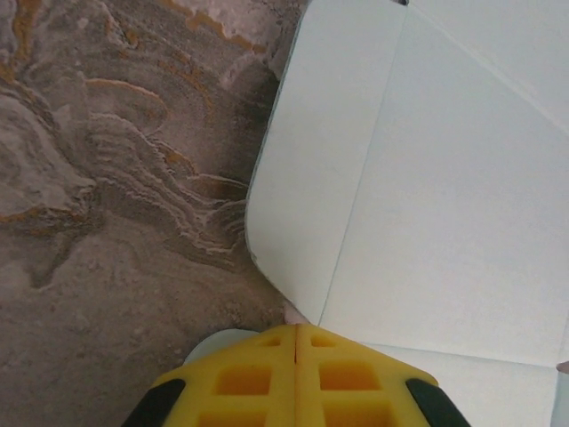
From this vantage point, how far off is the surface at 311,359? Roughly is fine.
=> 3 inches
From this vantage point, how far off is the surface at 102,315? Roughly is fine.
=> 3 inches
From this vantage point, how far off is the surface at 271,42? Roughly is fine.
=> 3 inches
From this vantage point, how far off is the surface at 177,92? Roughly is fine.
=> 3 inches
